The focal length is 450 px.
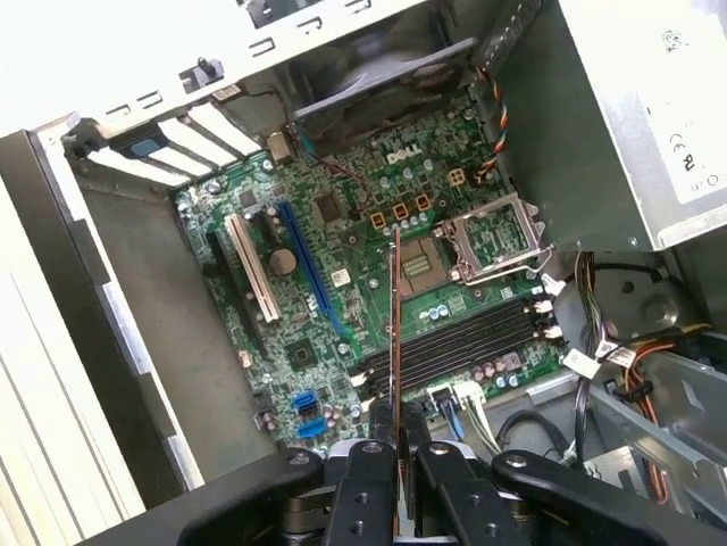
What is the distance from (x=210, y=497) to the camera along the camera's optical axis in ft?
0.30

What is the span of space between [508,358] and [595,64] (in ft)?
0.71

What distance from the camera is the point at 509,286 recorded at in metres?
0.35

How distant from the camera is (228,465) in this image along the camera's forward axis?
286 mm

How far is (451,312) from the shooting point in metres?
0.35

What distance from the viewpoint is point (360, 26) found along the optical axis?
187 mm

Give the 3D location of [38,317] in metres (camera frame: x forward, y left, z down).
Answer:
(0.377, 0.277, 0.034)

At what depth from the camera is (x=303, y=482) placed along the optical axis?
103mm

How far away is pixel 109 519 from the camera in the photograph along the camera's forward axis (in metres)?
0.39

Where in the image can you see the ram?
(394, 330)

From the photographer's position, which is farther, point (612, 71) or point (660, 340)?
point (660, 340)

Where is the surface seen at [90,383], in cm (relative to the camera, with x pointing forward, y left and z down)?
(20.4, 12.5, 4.8)

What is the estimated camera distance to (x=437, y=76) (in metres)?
0.23

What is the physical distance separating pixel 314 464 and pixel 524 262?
0.27m

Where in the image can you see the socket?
(490, 239)

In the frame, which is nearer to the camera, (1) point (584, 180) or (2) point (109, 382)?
(2) point (109, 382)

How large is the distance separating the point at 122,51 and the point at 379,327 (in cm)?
30.3

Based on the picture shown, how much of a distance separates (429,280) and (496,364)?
82mm

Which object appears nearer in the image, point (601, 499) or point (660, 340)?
point (601, 499)
